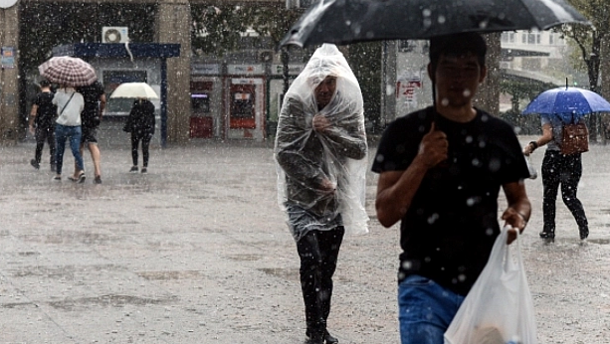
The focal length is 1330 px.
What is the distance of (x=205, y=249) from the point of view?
11.7 meters

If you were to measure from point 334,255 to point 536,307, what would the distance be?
189 cm

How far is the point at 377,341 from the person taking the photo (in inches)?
287

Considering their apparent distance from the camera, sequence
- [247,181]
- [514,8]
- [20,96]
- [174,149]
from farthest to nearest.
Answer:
[20,96], [174,149], [247,181], [514,8]

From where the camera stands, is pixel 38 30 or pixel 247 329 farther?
pixel 38 30

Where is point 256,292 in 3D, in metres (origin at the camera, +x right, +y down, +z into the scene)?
(-0.33, 0.83, 9.09)

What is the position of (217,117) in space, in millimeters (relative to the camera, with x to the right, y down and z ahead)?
(-2896, -1794, 43867)

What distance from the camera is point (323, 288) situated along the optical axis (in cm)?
712

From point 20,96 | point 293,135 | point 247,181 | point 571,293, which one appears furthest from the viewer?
point 20,96

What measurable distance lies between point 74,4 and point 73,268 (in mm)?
31743

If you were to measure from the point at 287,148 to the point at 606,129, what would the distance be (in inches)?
1414

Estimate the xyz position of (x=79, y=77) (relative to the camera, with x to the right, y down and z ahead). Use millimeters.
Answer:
(-3522, -1482, 20702)

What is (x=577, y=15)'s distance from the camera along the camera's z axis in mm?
4125

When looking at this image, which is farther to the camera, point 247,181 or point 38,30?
point 38,30

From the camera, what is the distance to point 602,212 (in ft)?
51.8

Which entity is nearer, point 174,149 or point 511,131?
point 511,131

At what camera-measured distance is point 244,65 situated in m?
43.3

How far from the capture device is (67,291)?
29.6 ft

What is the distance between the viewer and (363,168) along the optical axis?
24.7 ft

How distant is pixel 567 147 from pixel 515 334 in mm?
8732

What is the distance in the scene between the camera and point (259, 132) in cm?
4311

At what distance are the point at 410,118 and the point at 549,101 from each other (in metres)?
8.52

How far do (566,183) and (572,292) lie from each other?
3513 mm
